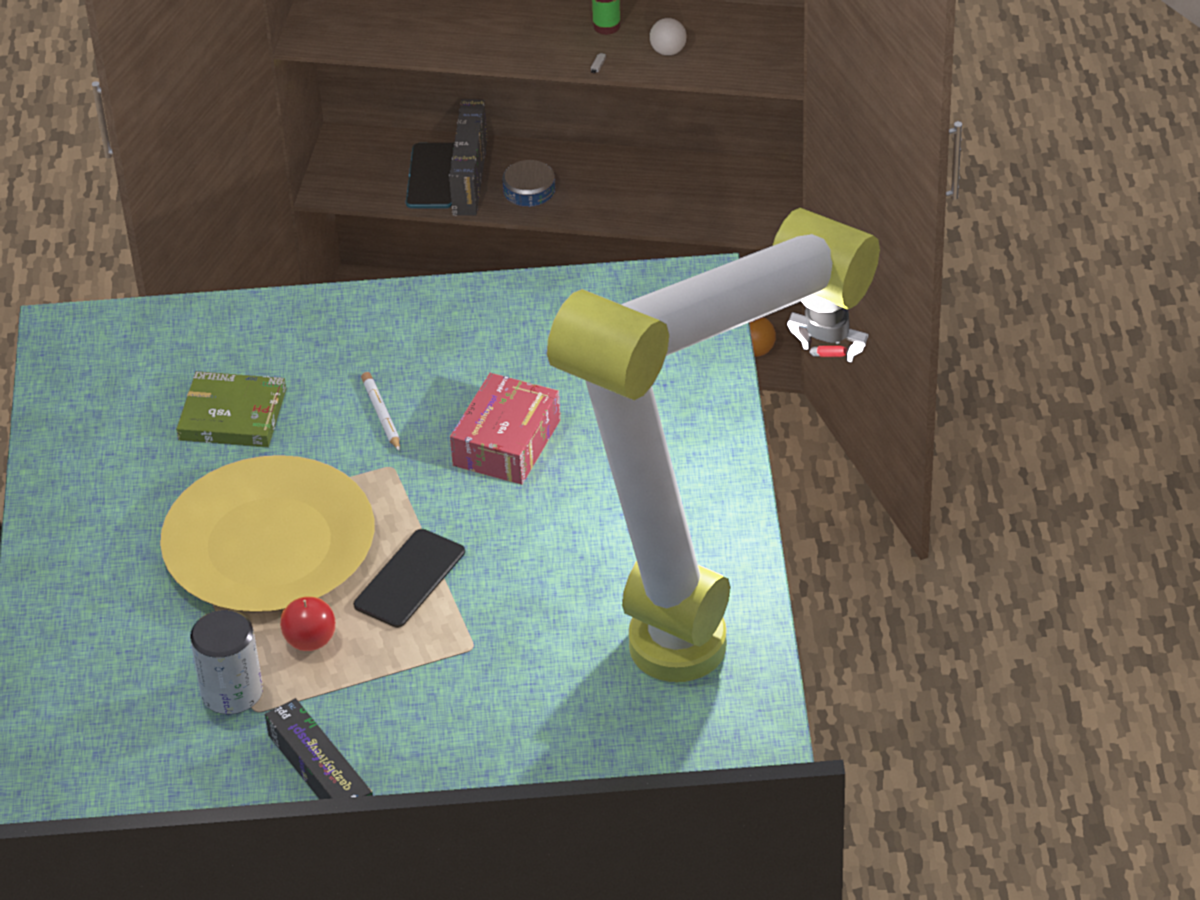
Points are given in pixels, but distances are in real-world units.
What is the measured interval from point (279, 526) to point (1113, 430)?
1.818 m

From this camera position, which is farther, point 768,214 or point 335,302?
point 768,214

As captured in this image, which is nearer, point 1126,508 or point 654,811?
point 654,811

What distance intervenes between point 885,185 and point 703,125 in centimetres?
62.5

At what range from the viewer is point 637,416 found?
3530mm

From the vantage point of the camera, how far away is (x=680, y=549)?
12.350 feet

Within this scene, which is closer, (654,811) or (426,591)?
(654,811)

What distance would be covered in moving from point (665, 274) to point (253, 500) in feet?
2.176

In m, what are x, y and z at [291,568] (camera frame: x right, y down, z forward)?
(-0.379, 0.146, 4.066)

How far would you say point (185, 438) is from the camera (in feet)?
13.893

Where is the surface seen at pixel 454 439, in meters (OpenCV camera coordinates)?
(-0.183, -0.013, 4.152)

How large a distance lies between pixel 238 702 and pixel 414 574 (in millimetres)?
290

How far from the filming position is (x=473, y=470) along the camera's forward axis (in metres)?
4.179

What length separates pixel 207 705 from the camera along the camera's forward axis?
390.9 centimetres

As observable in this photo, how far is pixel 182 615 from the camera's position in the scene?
4026 millimetres

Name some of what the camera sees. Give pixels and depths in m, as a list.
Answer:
- box [313,753]: 3.812 m
- phone [409,578]: 4.041 m

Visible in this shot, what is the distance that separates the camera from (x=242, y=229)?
5278 millimetres

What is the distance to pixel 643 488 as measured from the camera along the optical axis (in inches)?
143.31
